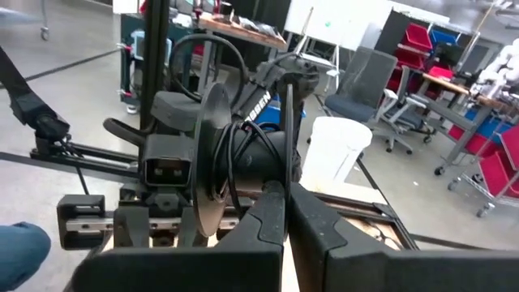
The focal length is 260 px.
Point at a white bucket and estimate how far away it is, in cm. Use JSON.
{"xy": [341, 136], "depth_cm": 182.4}
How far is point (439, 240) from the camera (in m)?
2.11
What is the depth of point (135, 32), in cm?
209.8
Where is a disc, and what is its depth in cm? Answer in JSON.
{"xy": [213, 120], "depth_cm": 12.4}
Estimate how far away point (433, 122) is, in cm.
367.7
